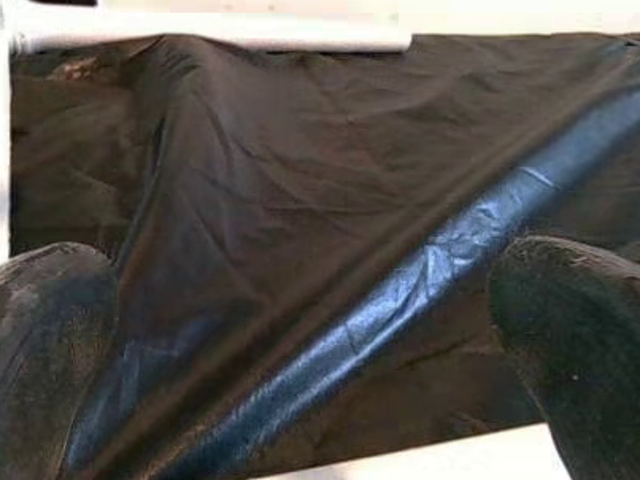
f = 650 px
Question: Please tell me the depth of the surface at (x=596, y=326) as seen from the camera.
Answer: 8 centimetres or so.

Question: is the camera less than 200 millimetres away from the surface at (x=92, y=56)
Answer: Nope

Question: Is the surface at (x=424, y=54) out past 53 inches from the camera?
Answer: Nope

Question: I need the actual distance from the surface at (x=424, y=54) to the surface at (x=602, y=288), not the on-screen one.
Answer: Best guess: 63 centimetres.

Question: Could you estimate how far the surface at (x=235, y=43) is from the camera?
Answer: Looks like 57 centimetres.

